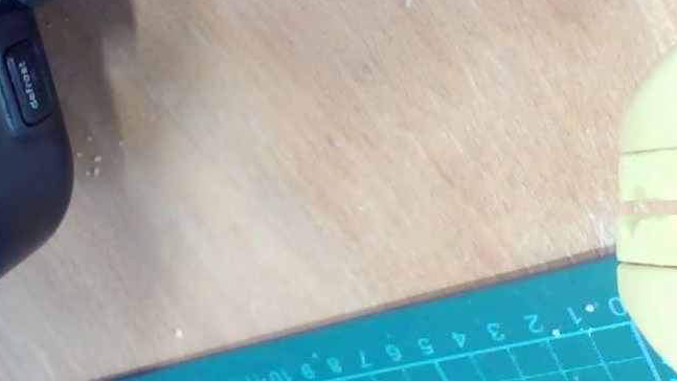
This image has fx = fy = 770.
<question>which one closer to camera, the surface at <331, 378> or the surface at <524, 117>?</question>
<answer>the surface at <524, 117></answer>
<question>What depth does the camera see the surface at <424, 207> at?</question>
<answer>29.5 centimetres</answer>
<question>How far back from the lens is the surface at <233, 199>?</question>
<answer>32.1 centimetres</answer>
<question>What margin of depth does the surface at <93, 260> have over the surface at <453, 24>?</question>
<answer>9.7 centimetres</answer>
